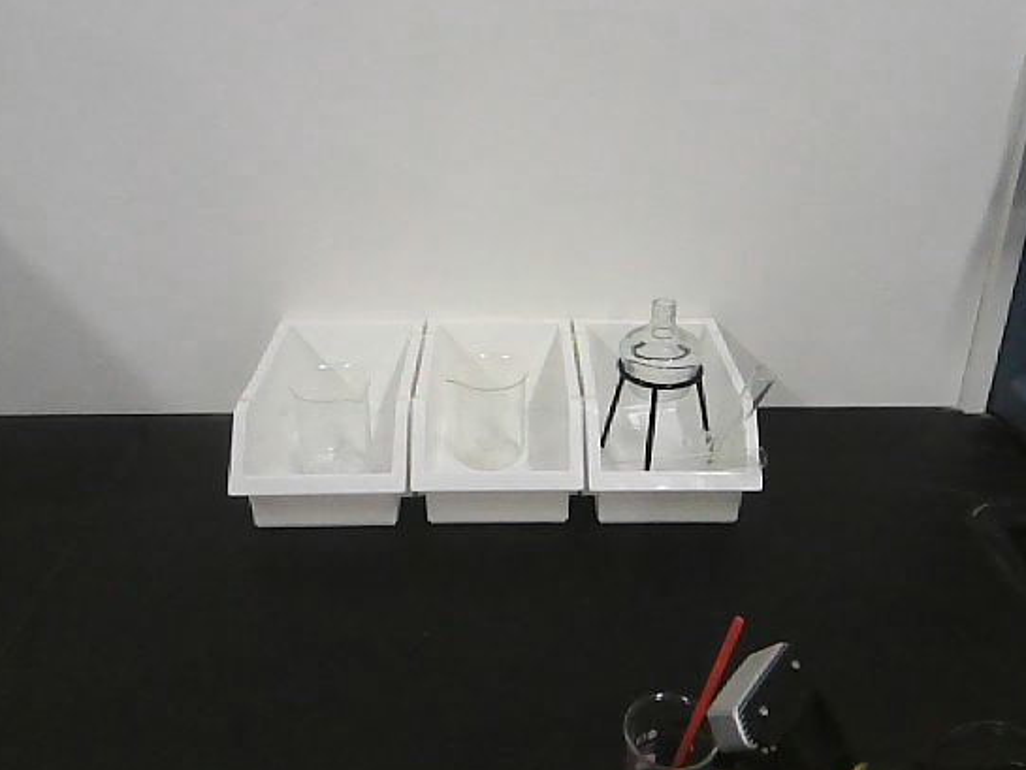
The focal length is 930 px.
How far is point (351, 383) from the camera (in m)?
1.004
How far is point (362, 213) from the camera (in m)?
0.951
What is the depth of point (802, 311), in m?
1.005
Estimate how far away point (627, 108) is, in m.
0.912
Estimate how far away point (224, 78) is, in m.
0.901
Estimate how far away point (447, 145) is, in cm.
92.8
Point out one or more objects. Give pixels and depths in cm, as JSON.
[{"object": "glass flask on tripod", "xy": [659, 362], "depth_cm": 88.5}, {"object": "clear glass funnel", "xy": [735, 386], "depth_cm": 88.8}, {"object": "black wire tripod stand", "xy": [652, 386], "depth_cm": 86.0}]
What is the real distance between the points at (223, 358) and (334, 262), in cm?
17.3
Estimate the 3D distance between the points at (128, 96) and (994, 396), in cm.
96.0
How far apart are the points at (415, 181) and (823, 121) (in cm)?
41.5
